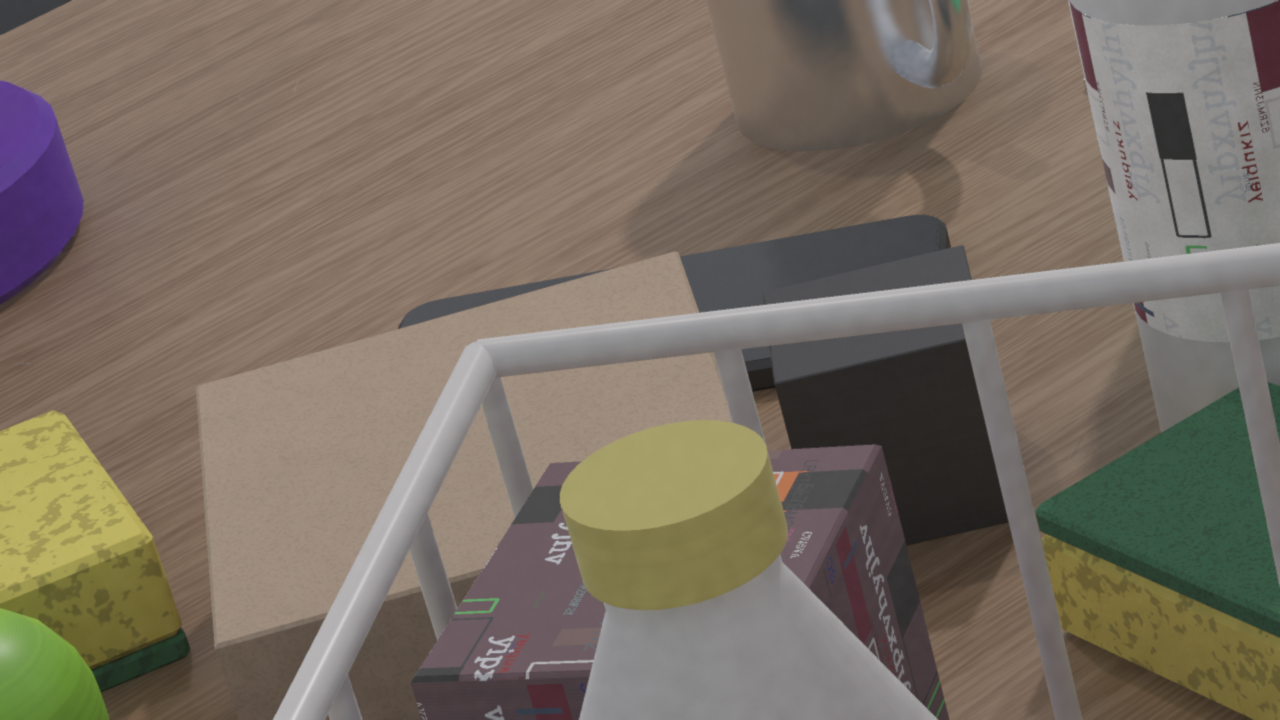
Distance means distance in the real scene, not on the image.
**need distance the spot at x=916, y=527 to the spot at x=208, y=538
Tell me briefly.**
Around 157 mm.

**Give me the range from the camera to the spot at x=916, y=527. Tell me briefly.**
Around 916 mm.

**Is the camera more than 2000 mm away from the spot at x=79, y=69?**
no

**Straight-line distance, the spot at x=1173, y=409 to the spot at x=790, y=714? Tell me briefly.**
It comes to 343 mm.

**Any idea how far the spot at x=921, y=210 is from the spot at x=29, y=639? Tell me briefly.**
The distance is about 300 mm.

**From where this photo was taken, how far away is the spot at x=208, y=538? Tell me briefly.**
The camera is 892 mm from the spot at x=208, y=538.

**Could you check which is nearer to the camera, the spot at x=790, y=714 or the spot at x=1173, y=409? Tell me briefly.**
Looks like the spot at x=790, y=714.

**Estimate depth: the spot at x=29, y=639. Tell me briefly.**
I'd say 874 mm.

